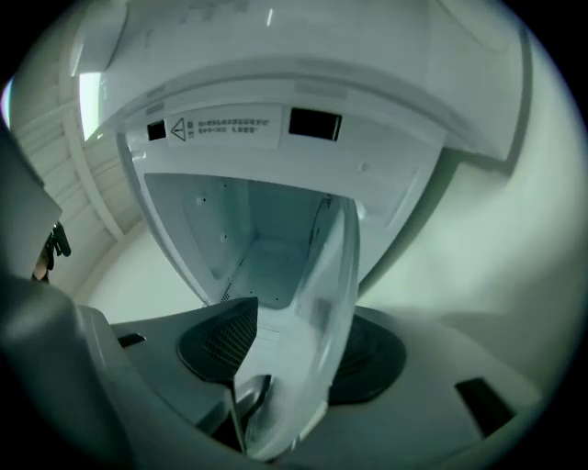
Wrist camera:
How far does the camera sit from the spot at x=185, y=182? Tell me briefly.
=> Roughly 13.3 cm.
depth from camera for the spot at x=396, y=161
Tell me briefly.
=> 4.9 cm from the camera.
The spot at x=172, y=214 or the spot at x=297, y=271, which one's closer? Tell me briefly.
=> The spot at x=172, y=214 is nearer.
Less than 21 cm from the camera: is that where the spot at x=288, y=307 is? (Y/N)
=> N
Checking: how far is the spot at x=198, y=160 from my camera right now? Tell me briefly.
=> 6.9 cm.
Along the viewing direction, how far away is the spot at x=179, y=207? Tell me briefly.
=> It's about 13.4 cm away.
